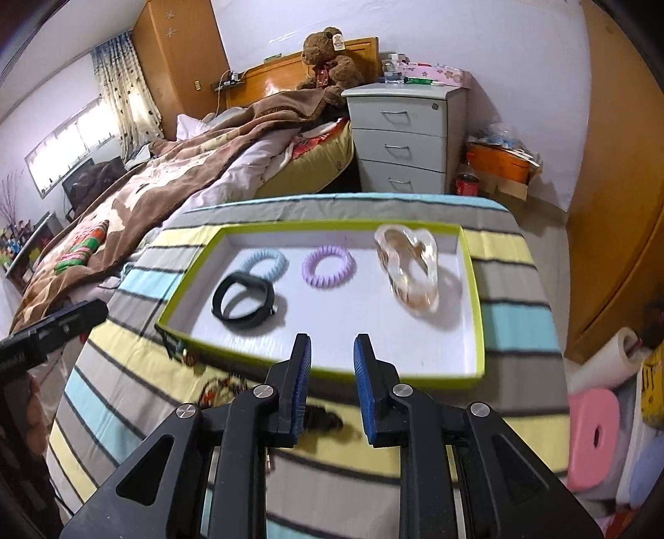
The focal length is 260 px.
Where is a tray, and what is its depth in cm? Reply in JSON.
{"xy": [436, 348], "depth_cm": 18.0}
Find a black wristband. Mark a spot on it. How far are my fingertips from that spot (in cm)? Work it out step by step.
Where the fingertips would meet: pixel (332, 348), depth: about 12.9 cm
Black wristband: pixel (254, 319), depth: about 21.1 cm
Ahead = object depth - fingertip depth = 21.1 - 12.9 = 8.2 cm
Right of the fingertips: about -6.6 cm
Down from the fingertips: about -0.2 cm
Distance = sqrt(ahead^2 + right^2 + down^2) = sqrt(8.2^2 + (-6.6)^2 + (-0.2)^2) = 10.5 cm
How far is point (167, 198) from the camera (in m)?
0.640
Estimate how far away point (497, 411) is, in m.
0.134
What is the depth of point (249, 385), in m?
0.187
